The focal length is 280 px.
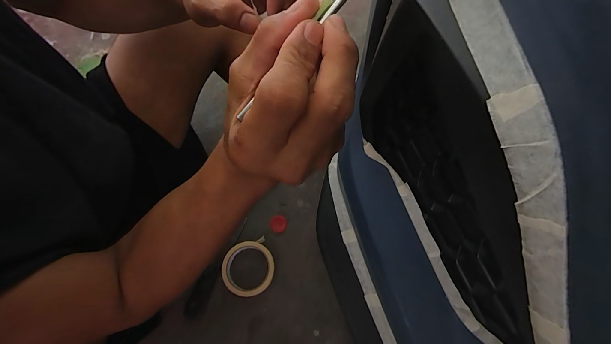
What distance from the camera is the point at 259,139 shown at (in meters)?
0.137

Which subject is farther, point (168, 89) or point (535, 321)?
point (168, 89)

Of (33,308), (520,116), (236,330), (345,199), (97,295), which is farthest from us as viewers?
(236,330)

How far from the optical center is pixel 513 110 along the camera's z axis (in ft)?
0.352

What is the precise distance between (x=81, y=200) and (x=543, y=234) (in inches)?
14.80

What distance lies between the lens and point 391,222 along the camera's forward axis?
1.037ft

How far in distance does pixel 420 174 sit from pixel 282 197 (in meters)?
0.356

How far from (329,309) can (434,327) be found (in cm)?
26.7

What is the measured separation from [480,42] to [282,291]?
53.3 cm

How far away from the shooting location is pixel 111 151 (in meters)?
0.352

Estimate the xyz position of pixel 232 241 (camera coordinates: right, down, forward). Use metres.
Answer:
(-0.145, 0.137, 0.550)

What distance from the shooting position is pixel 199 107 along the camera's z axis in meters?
0.690

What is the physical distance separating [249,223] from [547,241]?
1.677 ft

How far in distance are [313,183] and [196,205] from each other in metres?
0.386

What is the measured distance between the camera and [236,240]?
1.801ft

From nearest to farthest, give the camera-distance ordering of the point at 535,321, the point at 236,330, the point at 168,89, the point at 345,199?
the point at 535,321 < the point at 345,199 < the point at 168,89 < the point at 236,330

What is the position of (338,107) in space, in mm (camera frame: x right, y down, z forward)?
(16, -30, 130)

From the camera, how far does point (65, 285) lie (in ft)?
0.744

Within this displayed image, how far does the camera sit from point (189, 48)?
42.7 cm

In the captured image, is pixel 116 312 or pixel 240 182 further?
pixel 116 312

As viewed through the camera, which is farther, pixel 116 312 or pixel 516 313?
pixel 116 312

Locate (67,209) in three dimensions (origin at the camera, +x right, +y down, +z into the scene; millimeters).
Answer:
(-233, 37, 271)

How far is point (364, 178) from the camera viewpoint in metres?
0.337
